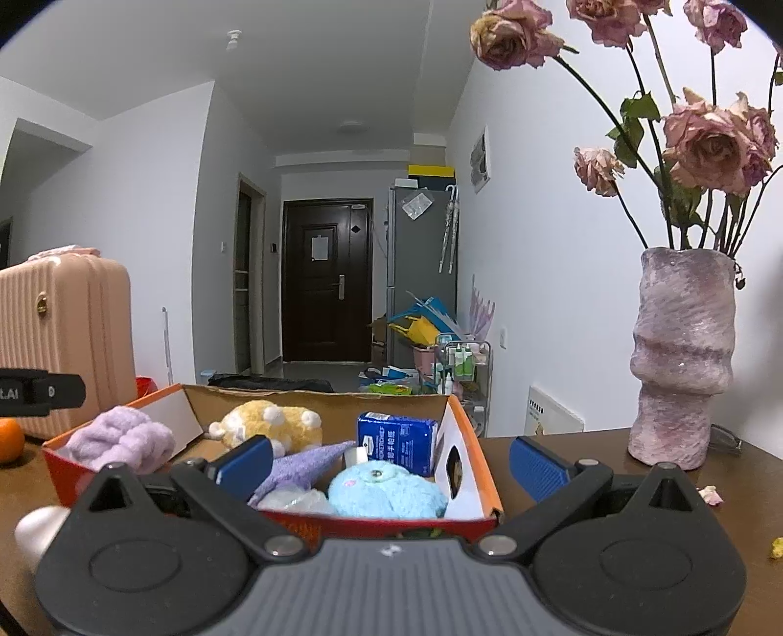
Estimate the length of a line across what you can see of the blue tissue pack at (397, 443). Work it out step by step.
Actual size ~ 7.5 cm
Opposite edges: (357, 439), (433, 448)
Apparent size = sqrt((433 - 357)**2 + (448 - 439)**2) = 77 px
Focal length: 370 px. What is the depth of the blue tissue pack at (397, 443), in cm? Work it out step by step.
Depth = focal length * actual size / apparent size = 370 * 7.5 / 77 = 36.0 cm
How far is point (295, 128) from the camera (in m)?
3.299
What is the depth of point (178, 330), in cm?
239.9
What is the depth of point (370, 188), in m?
4.329
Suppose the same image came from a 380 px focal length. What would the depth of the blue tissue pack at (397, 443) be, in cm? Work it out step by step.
Depth = focal length * actual size / apparent size = 380 * 7.5 / 77 = 37.0 cm
